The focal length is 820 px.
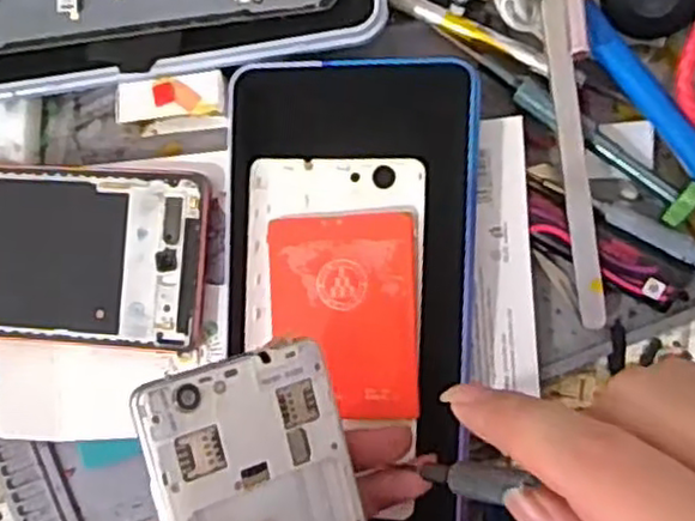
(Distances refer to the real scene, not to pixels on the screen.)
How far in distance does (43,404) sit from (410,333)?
166 millimetres

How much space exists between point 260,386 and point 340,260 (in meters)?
0.075

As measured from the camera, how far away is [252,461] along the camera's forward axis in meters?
0.261

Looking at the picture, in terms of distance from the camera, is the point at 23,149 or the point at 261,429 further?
the point at 23,149

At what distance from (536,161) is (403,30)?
78 mm

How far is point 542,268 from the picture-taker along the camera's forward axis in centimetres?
33.6

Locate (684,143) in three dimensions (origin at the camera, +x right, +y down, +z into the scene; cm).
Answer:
(12.7, -4.3, 32.0)

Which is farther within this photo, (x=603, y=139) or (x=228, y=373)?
(x=603, y=139)

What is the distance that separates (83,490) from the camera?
0.354 metres

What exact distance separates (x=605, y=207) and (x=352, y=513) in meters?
0.154

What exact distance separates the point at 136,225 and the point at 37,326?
0.062 m

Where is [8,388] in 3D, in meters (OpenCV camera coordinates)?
(-0.150, 0.057, 0.352)

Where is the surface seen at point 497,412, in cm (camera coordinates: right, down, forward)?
(4.0, 4.1, 21.6)

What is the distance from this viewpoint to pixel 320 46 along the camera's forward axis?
328mm

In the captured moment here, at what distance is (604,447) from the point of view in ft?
0.639

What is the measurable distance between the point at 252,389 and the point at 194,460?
0.030m

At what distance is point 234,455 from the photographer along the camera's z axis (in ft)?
0.847

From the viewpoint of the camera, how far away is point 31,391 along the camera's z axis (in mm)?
351

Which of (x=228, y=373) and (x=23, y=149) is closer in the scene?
(x=228, y=373)

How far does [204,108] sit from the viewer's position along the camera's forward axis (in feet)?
1.117

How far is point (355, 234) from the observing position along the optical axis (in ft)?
1.065
